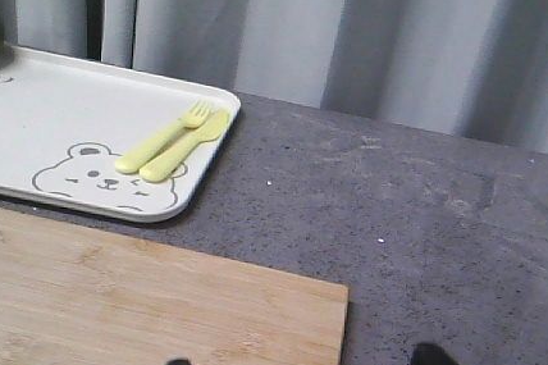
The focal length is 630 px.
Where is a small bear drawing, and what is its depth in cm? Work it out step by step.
Position in the image: (87, 177)
Edge pixels: (55, 164), (176, 193)
Span in the image = √((176 − 55)² + (193 − 164)²) = 124 px
True span ≈ 10.5 cm
Depth = focal length × true span ÷ span in the image = 630 × 10.5 ÷ 124 = 53.3 cm
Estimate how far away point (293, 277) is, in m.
0.433
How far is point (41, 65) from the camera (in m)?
0.689
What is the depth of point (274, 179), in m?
0.576
